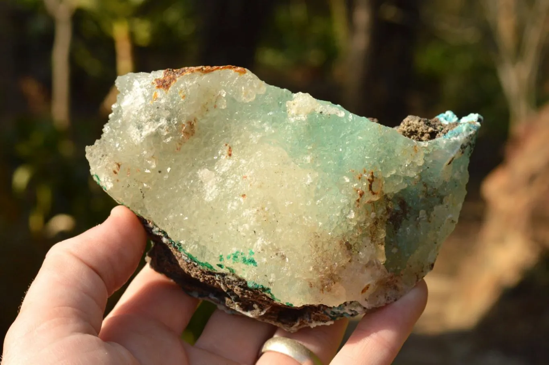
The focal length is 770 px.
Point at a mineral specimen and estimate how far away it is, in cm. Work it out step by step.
Pixel: (281, 192)
Opposite edges: (86, 148), (451, 228)
Size in the image = √((451 - 86)² + (228 - 148)²) = 374 px
Real size ≈ 12.2 cm
Distance from the camera = focal length × real size / size in the image = 770 × 12.2 / 374 = 25.1 cm
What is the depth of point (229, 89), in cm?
25.2
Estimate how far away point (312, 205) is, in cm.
24.4
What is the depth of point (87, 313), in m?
0.241
